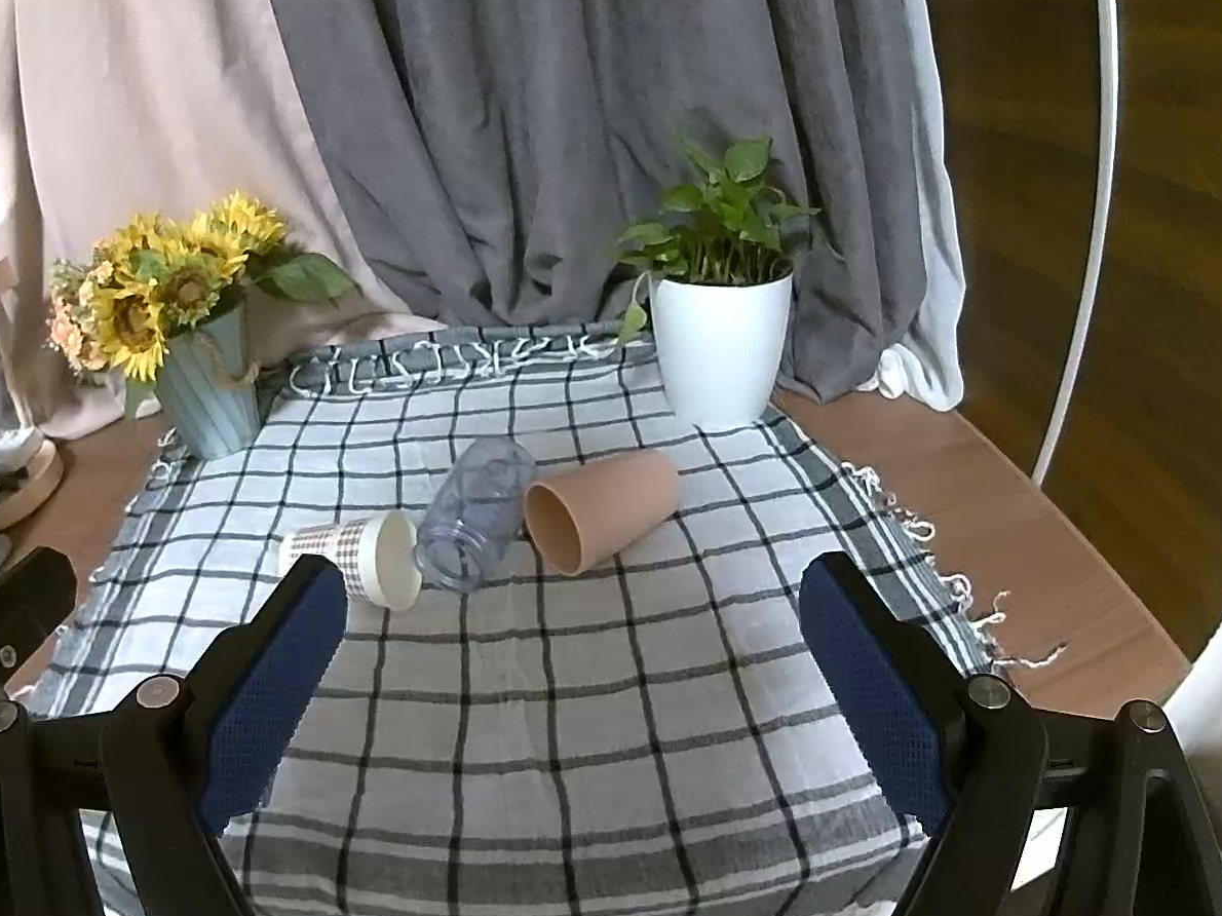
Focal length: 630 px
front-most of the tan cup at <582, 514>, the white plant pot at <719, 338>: tan cup
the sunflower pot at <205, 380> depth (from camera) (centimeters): 59.2
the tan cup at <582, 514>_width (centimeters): 6.9
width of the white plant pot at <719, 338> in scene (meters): 0.122
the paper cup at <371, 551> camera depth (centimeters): 40.8
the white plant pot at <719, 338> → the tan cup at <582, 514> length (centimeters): 23.0
